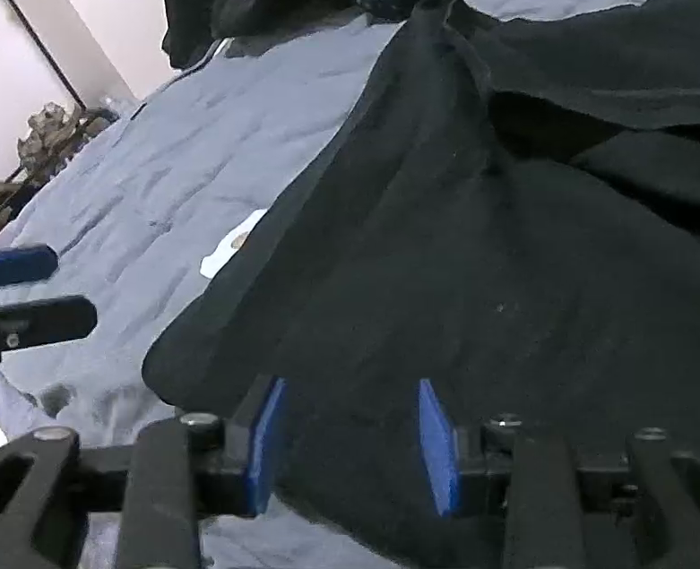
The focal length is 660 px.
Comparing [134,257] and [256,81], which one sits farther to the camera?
[256,81]

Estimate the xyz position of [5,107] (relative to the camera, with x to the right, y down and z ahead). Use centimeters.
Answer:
(-119.2, -59.3, 202.5)

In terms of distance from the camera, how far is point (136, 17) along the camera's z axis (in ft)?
6.209

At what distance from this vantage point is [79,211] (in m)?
0.595

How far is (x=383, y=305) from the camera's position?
11.36 inches

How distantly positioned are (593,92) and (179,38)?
599mm

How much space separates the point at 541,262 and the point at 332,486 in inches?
4.80

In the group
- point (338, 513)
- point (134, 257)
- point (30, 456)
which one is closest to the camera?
point (30, 456)

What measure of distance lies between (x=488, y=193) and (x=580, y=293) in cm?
7.8

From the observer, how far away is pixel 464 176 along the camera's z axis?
319 mm

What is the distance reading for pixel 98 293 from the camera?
46.8 centimetres

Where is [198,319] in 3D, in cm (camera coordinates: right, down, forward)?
(-7.5, 1.8, 32.5)

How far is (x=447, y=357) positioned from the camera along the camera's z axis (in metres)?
0.256

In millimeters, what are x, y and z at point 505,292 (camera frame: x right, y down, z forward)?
(63, 4, 265)

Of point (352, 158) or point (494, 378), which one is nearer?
point (494, 378)

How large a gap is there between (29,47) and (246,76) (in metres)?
1.818

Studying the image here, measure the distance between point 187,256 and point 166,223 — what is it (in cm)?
6.7

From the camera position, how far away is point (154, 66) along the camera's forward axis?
198.4cm

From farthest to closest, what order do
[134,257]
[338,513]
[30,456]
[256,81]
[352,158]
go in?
[256,81], [134,257], [352,158], [338,513], [30,456]

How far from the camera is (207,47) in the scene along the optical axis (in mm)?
748

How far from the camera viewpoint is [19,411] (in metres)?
0.438

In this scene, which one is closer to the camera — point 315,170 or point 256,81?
point 315,170

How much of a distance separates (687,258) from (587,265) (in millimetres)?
46
